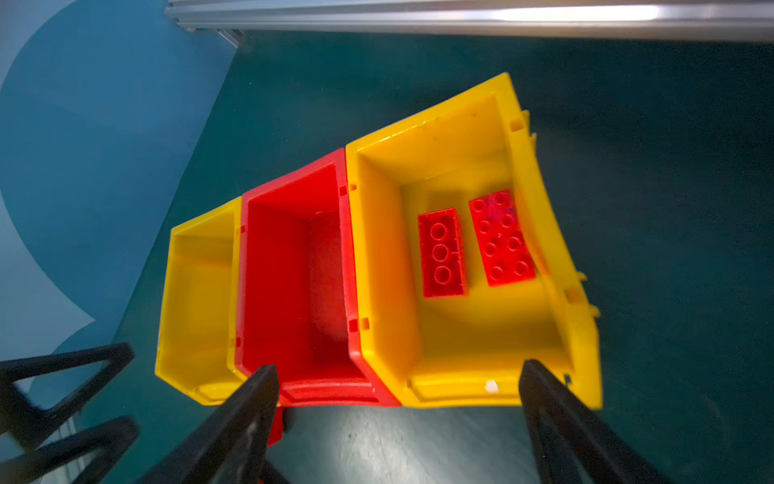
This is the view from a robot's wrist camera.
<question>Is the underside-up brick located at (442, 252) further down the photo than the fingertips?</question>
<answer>No.</answer>
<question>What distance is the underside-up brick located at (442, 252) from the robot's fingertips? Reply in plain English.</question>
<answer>Around 13.4cm to the underside-up brick located at (442, 252).</answer>
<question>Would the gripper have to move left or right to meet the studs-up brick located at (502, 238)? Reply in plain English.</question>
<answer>Pretty sure it's right.</answer>
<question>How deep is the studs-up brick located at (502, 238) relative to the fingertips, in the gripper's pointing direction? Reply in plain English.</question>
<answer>11.0cm.</answer>
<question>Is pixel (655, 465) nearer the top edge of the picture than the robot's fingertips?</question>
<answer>No.</answer>
